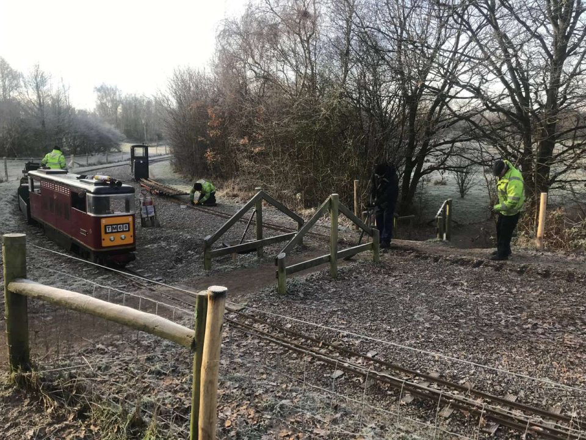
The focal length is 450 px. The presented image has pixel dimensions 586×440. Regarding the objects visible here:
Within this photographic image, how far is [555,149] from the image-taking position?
12828 mm

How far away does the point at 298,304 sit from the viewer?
280 inches

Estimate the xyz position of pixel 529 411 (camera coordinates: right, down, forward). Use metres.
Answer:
(2.19, 1.77, 4.13)

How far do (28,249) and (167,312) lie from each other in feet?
20.6

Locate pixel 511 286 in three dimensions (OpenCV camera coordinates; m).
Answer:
(3.78, 1.14, 7.73)

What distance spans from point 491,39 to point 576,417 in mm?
11877

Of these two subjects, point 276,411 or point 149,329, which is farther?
point 276,411

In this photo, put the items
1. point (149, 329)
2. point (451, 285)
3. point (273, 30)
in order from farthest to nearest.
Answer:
point (273, 30) → point (451, 285) → point (149, 329)

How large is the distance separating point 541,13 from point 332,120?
7.00m

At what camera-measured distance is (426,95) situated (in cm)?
1486

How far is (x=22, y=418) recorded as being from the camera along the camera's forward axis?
142 inches

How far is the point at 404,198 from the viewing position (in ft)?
60.4

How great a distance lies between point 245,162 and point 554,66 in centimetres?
1337

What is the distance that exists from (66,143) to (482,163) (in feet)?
142

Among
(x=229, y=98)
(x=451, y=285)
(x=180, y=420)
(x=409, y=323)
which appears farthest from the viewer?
(x=229, y=98)

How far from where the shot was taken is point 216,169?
1126 inches

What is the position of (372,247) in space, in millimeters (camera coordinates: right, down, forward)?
(1664, 585, 9406)

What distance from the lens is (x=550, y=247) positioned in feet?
34.4

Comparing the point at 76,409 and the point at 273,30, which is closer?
the point at 76,409

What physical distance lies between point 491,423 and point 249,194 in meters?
17.1

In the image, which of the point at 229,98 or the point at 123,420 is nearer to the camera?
the point at 123,420

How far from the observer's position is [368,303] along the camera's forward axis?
7105 mm

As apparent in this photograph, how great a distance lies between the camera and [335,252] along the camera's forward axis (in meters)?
8.38
